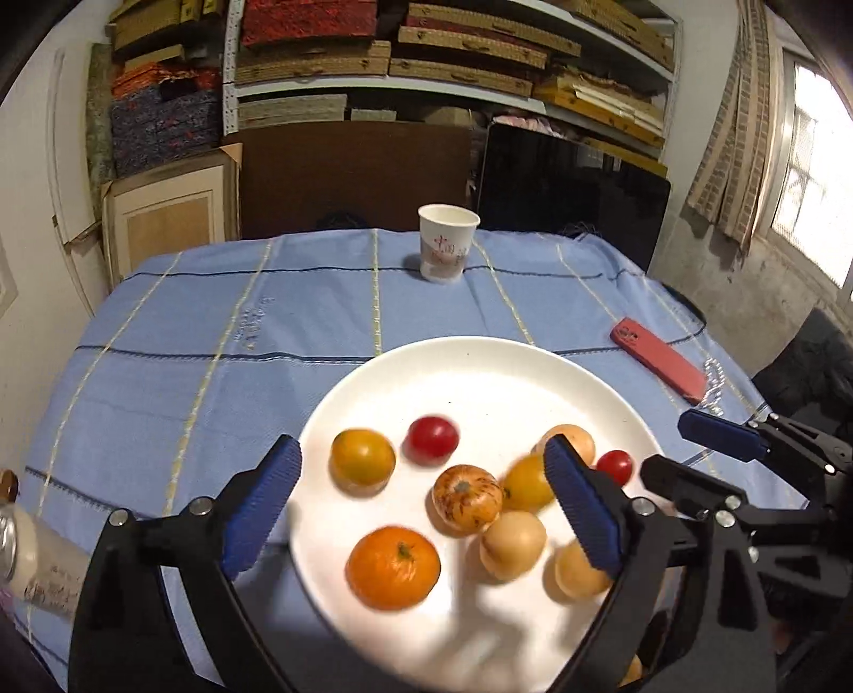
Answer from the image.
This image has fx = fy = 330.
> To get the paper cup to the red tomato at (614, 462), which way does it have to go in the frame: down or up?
Down.
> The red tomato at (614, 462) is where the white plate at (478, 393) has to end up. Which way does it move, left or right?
Right.
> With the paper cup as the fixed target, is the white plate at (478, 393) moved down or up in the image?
Up.
